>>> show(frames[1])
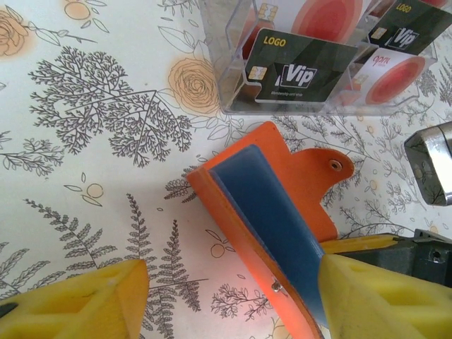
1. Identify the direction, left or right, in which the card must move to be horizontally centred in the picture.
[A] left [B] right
A
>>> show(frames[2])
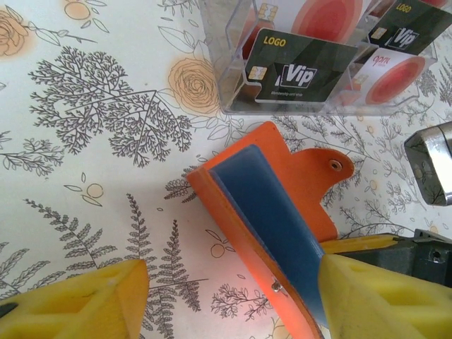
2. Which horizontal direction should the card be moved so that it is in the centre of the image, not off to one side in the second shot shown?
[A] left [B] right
A
